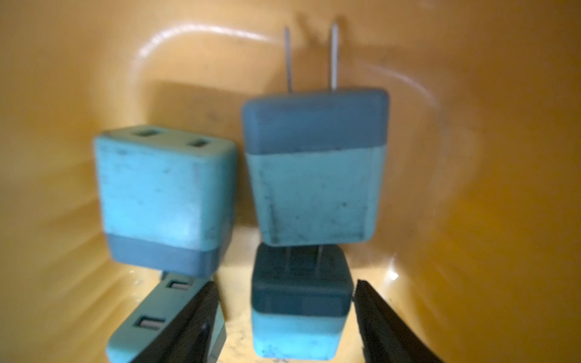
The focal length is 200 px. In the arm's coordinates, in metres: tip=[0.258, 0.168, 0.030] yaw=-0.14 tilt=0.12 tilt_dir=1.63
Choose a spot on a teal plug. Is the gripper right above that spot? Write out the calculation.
Teal plug: at (298, 314)
Where the gripper would land: (288, 296)
Offset right in the image ≈ 0.004 m
Offset up in the image ≈ 0.005 m, ignoring height (the point only appears below the landing spot because of the viewpoint)
Image right, in the arm's axes = (cos(yaw), sin(yaw)) = (cos(-0.14), sin(-0.14)) = (0.990, -0.140)
Image up, in the arm's axes = (-sin(yaw), cos(yaw)) = (0.140, 0.990)
Move = offset right * image right + offset up * image up = 0.004 * (0.990, -0.140) + 0.005 * (0.140, 0.990) = (0.005, 0.004) m
Goal = tip + move = (0.258, 0.168) + (0.005, 0.004) = (0.263, 0.172) m
Distance to move = sqrt(0.005^2 + 0.004^2) = 0.006 m
Lined up (within 0.02 m)? 0.006 < 0.02, so yes
